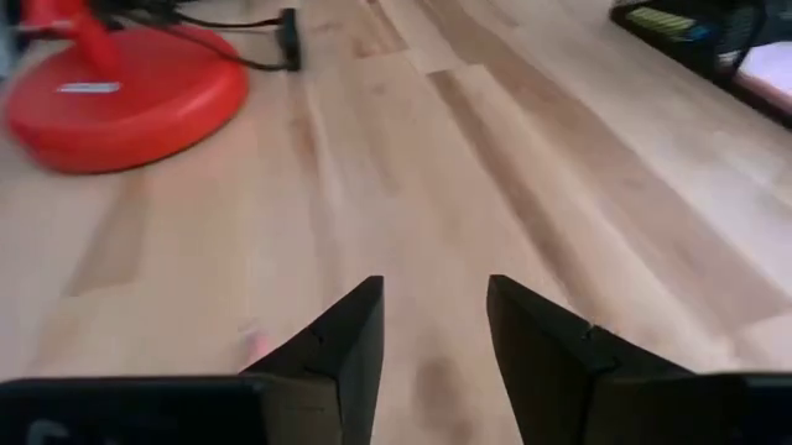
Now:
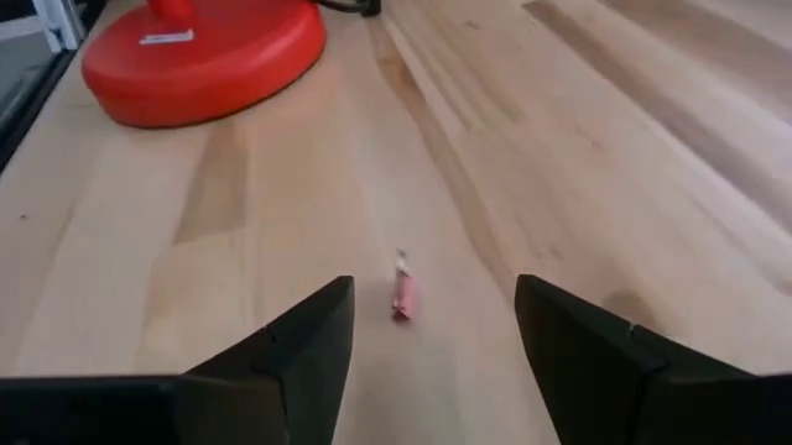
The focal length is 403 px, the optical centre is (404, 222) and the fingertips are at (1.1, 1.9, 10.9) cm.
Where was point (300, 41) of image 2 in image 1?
[217, 99]
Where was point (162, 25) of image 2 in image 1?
[93, 72]
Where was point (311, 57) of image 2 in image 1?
[227, 115]
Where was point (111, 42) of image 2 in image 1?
[41, 86]
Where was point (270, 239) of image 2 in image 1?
[154, 295]
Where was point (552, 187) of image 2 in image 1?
[405, 258]
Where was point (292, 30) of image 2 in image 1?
[212, 88]
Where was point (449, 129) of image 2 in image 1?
[334, 198]
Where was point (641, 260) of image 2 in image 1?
[460, 331]
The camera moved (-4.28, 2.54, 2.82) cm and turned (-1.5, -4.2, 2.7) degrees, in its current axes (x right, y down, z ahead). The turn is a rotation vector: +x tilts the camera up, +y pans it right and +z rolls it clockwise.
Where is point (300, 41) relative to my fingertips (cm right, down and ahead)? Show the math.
Match in image 1: (217, 99)
Lens distortion: small
With the camera's turn undone = (217, 99) rotated by (1.5, 4.2, -2.7) degrees = (245, 99)
Disparity in y = 99 - 41 = 58 px
Pixels from centre = 99 - 222 = -123 px
Depth = (focal length * move down - pixels from centre * move ahead) / disparity = (403 * 2.54 - (-123) * 2.82) / 58 = (1023.62 - (-346.86)) / 58 = 1370.48 / 58 = 23.6 cm
Right of the camera = (x - centre x) * depth / focal length = (300 - 404) * 23.6 / 403 = -6.1 cm
Down from the camera = (y - centre y) * depth / focal length = (41 - 222) * 23.6 / 403 = -10.6 cm
Offset = (right, down, depth) - fingertips = (-6.1, -10.6, 23.6) - (1.1, 1.9, 10.9) = (-7.2, -12.5, 12.7) cm
Would closing now pinch that exact spot? no
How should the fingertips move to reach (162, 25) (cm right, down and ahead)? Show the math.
Match in image 1: (93, 72)
Lens distortion: small
With the camera's turn undone = (93, 72) rotated by (1.5, 4.2, -2.7) degrees = (129, 82)
Disparity in y = 82 - 25 = 57 px
Pixels from centre = 82 - 222 = -140 px
Depth = (focal length * move down - pixels from centre * move ahead) / disparity = (403 * 2.54 - (-140) * 2.82) / 57 = (1023.62 - (-394.8)) / 57 = 1418.42 / 57 = 24.9 cm
Right of the camera: about -15.2 cm
Down from the camera: about -12.4 cm
Offset = (right, down, depth) - fingertips = (-15.2, -12.4, 24.9) - (1.1, 1.9, 10.9) = (-16.3, -14.3, 14.0) cm
Would closing now pinch that exact spot? no
